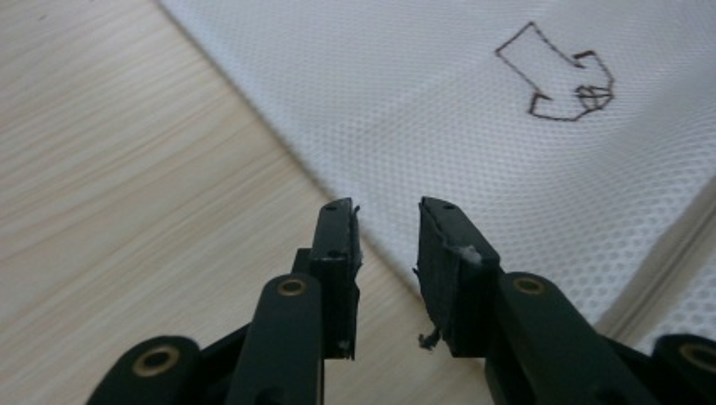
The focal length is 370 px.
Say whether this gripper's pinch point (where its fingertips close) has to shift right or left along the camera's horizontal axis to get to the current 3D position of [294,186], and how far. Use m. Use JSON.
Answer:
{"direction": "left", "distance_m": 0.039}

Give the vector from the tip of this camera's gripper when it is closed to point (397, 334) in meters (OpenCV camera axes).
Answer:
(0.006, 0.045, 0.033)

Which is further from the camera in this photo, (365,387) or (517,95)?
(517,95)

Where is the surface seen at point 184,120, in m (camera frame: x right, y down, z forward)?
(-0.086, -0.041, 0.182)

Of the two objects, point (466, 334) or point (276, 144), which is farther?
point (276, 144)

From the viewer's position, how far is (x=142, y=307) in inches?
5.77

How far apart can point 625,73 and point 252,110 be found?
207 millimetres

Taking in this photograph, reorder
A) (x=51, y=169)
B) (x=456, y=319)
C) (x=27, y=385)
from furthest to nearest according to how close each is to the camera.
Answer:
(x=51, y=169), (x=27, y=385), (x=456, y=319)

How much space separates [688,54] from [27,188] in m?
0.353

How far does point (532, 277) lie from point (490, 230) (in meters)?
0.096

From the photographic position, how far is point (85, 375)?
0.138 metres

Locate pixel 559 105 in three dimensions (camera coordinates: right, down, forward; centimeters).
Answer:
(10.8, -5.2, 19.6)

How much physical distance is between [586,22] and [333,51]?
15.4cm

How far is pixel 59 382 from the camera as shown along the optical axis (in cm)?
13.6

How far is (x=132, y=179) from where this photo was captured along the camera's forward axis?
168 mm

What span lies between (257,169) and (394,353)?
101mm

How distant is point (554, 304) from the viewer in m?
0.066

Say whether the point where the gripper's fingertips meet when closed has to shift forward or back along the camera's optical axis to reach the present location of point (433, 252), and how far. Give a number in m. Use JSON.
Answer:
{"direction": "back", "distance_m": 0.026}

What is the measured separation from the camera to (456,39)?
21.1 cm

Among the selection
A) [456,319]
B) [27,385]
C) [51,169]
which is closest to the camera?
[456,319]

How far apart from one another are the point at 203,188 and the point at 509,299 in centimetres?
14.3

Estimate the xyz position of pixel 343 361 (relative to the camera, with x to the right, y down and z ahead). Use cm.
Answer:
(-0.6, 6.2, 14.3)

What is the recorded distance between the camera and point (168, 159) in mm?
173

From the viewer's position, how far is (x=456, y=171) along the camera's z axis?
17.9 cm

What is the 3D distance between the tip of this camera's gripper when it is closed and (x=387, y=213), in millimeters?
55

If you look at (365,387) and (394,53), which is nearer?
(365,387)

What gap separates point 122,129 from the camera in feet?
0.589
